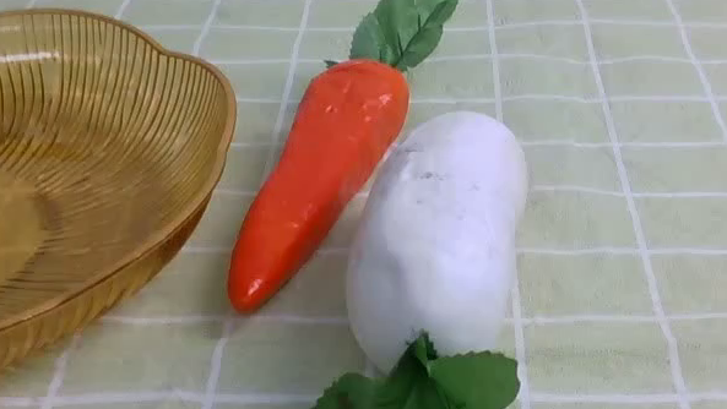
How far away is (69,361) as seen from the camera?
1.183 ft

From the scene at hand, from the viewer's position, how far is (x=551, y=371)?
0.35 meters

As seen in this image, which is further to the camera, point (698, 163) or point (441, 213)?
point (698, 163)

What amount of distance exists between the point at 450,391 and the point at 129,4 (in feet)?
1.30

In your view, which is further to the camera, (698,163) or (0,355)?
(698,163)

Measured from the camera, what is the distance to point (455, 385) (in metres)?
0.29

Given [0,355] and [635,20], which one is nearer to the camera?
[0,355]

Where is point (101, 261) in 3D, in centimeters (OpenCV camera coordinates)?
(-9.3, 2.1, 40.2)

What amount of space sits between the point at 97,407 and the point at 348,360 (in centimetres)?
7.8

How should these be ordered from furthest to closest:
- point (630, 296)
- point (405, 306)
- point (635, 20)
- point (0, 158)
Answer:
point (635, 20), point (0, 158), point (630, 296), point (405, 306)

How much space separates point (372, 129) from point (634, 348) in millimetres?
148

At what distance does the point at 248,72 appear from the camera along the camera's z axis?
53.8 centimetres

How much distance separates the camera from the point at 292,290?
389 millimetres

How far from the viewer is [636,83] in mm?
518

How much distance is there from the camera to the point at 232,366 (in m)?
0.36

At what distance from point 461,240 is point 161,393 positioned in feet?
0.35

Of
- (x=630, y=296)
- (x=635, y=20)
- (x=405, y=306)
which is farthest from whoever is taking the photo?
(x=635, y=20)

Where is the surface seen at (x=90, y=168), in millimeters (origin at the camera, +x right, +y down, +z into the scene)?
(-110, -14, 460)

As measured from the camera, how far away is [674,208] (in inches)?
16.79

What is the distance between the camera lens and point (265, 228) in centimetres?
39.0

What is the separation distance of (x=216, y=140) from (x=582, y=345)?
0.15 metres

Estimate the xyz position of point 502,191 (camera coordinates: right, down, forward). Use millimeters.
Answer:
(45, -4, 359)

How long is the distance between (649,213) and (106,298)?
20.5cm
